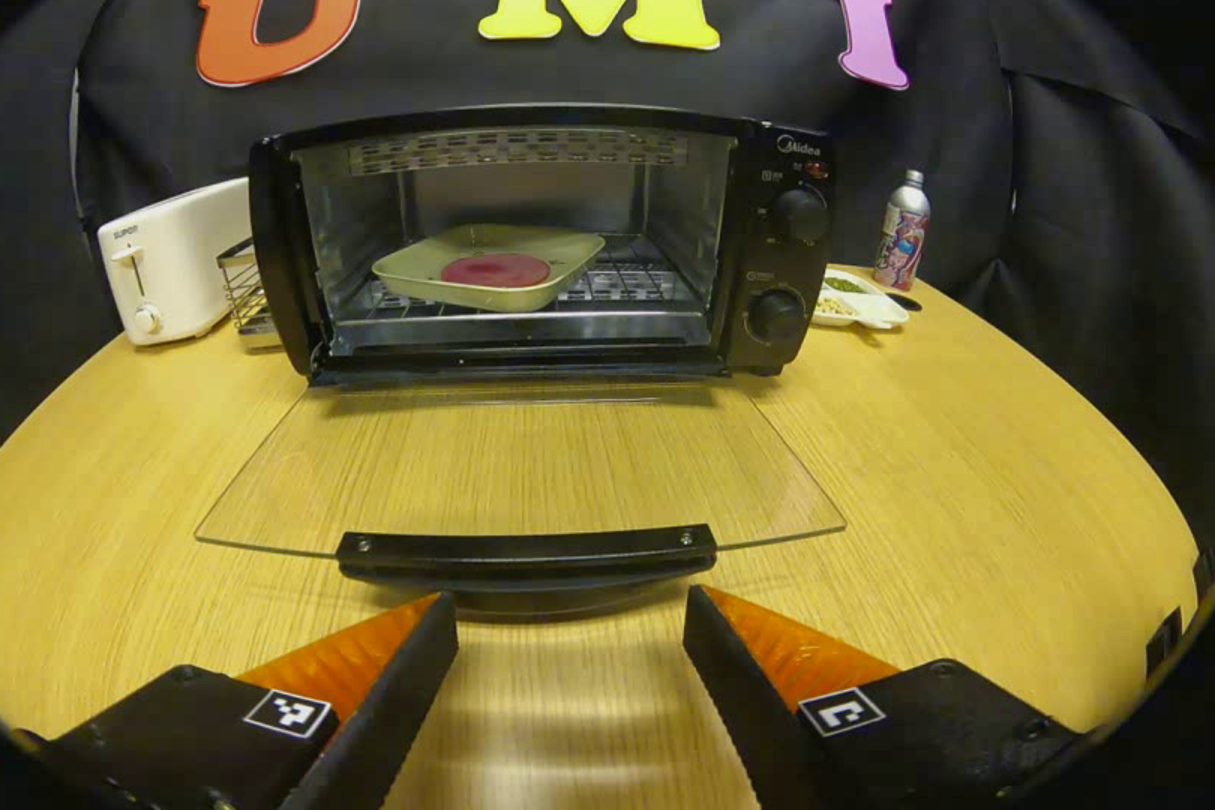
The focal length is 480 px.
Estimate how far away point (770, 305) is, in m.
0.262
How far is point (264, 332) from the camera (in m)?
0.341
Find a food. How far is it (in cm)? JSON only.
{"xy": [503, 272], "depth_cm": 31.8}
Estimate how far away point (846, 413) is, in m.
0.279
